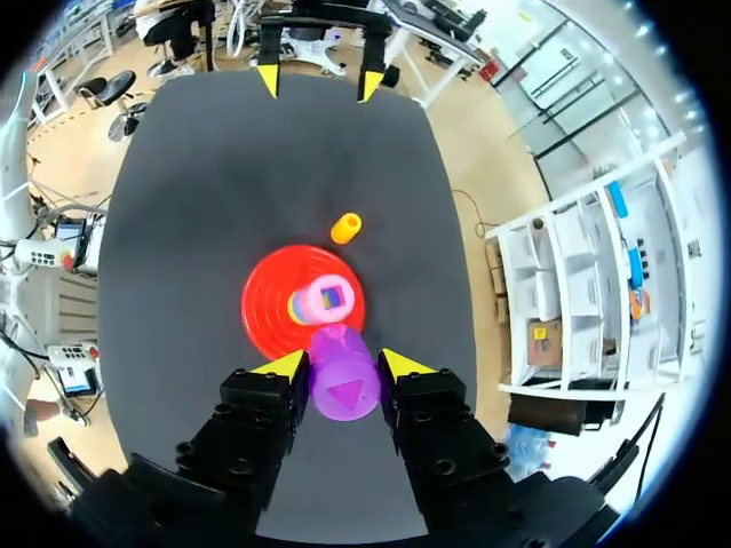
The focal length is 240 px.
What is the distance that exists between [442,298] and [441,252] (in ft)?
0.284

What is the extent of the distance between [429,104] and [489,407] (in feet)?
8.280

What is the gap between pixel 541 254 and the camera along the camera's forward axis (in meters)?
1.250

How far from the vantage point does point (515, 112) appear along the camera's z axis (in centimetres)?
265.2

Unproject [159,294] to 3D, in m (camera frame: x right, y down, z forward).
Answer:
(-0.289, 0.032, 0.249)

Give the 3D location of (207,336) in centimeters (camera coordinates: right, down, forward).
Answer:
(-21.3, 8.8, 27.1)

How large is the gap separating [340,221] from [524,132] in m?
3.910

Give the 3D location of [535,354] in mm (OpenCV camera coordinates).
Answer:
(1161, 549, 1277)

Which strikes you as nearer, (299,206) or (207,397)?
(207,397)

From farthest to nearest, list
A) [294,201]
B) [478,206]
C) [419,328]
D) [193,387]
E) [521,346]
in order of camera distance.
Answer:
[478,206] > [521,346] > [419,328] > [294,201] > [193,387]

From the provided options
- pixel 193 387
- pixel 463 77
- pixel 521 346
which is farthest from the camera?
pixel 463 77

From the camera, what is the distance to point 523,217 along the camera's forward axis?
4.138 ft

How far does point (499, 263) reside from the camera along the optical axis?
4.925 ft

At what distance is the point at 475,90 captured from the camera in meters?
2.283

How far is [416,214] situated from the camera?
1.438 ft

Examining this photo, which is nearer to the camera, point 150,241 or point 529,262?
point 150,241

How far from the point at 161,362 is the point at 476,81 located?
414.1 centimetres

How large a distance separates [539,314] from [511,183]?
4.758ft

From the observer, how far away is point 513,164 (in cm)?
209.8

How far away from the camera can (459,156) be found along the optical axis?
1.704 m

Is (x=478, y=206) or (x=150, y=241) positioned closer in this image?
(x=150, y=241)

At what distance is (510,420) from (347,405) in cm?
208.7

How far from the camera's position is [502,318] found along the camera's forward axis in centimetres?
144.3
